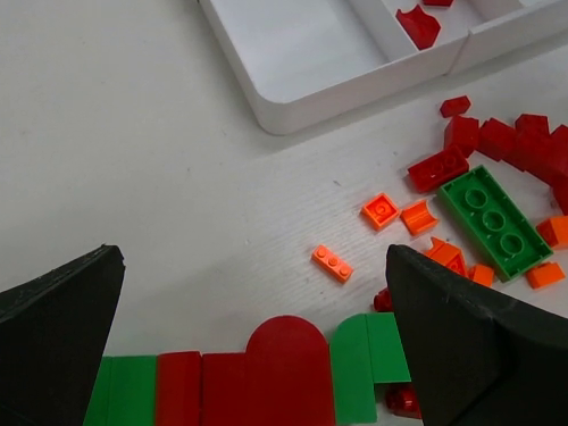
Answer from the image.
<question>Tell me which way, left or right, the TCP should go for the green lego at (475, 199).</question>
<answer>Right</answer>
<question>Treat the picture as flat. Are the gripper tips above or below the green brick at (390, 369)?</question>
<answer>Above</answer>
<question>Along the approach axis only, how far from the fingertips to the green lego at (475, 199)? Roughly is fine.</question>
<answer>9 cm</answer>
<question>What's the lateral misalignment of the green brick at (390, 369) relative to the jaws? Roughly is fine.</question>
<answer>Right by 6 cm</answer>
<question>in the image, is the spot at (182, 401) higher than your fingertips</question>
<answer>No</answer>
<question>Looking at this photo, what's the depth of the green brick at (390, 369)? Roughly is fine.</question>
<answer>20 cm</answer>
